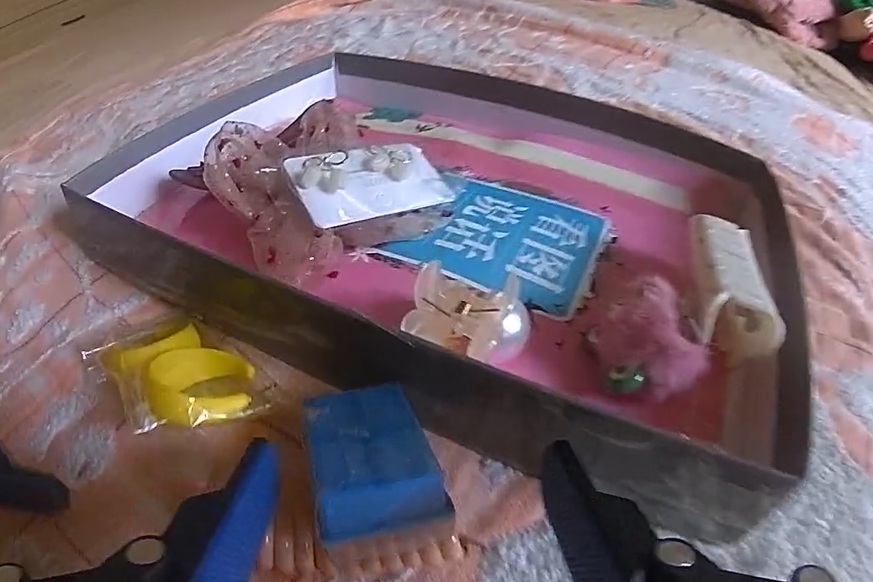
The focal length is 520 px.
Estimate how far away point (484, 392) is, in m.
0.13
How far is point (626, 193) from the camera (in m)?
0.27
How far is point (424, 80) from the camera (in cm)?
32.3
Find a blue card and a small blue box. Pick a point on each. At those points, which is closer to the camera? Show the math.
Blue card: at (500, 230), depth ≈ 22.7 cm
Small blue box: at (374, 468), depth ≈ 11.5 cm
Depths: 11.5 < 22.7
Answer: small blue box
